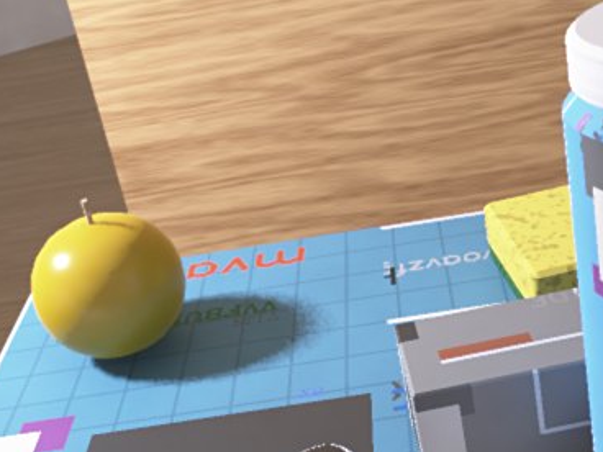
**Question:** Depth-wise, which is further back, pixel [87, 375] or pixel [433, 349]? Reply in plain English.
**Answer:** Between pixel [433, 349] and pixel [87, 375], the one that lies farther from the camera is pixel [87, 375].

**Question:** Need to know the nearer one: pixel [564, 379] or pixel [453, 303]. Reply in plain English.
**Answer:** Between pixel [564, 379] and pixel [453, 303], the one that comes first in depth is pixel [564, 379].

**Question:** In three-dimensional space, how far apart are pixel [559, 269] and pixel [87, 375]? Reply in plain English.
**Answer:** From pixel [559, 269] to pixel [87, 375] it is 19.0cm.

**Question:** Camera distance of pixel [559, 269]? Reply in plain English.
**Answer:** In this image, the depth of pixel [559, 269] is roughly 41.1cm.

